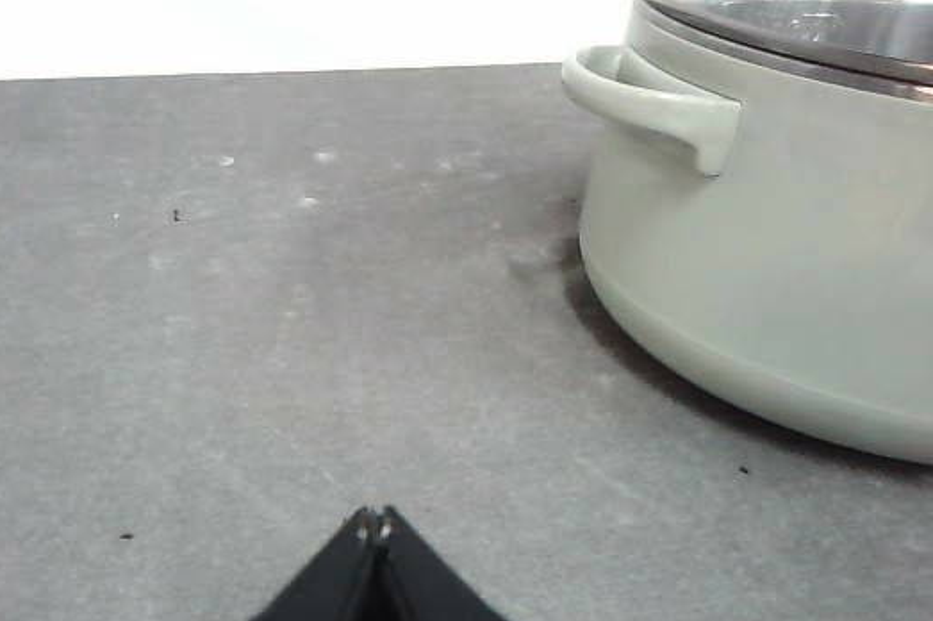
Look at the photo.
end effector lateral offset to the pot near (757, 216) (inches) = right: 4.9
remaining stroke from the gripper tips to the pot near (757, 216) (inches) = 5.9
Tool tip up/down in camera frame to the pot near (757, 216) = up
